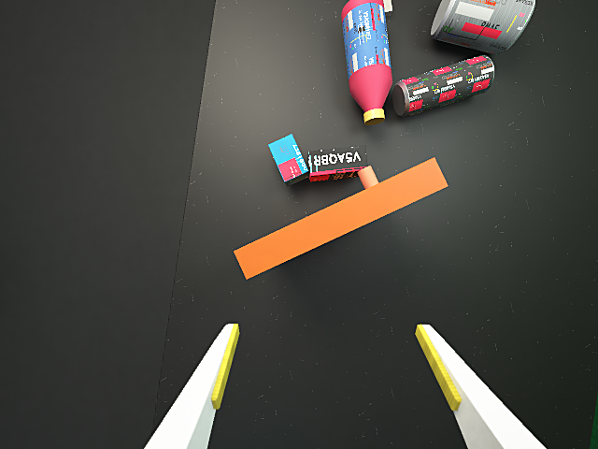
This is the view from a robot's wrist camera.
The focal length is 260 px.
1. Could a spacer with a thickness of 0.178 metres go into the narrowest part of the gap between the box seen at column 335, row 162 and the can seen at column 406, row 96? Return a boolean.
False
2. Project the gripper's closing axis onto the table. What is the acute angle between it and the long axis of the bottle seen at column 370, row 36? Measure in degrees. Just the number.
84
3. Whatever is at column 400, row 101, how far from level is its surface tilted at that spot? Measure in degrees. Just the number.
89
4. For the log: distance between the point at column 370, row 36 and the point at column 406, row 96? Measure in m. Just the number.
0.099
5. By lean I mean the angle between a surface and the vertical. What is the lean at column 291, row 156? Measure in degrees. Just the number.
90
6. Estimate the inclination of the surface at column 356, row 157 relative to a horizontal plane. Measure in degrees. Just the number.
0
